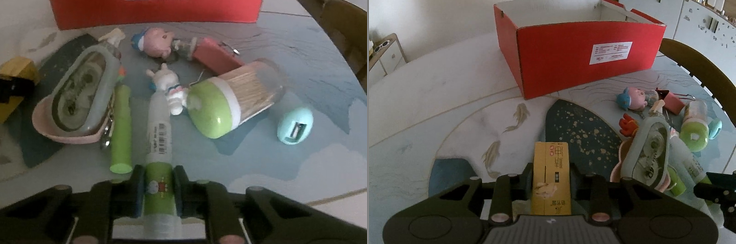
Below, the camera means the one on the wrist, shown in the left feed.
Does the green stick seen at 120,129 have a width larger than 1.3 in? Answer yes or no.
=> no
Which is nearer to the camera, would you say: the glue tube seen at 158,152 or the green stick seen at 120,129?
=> Closer: the glue tube
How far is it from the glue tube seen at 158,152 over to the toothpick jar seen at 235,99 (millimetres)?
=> Somewhere around 74 mm.
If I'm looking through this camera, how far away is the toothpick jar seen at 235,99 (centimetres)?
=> Looks like 17.8 cm.
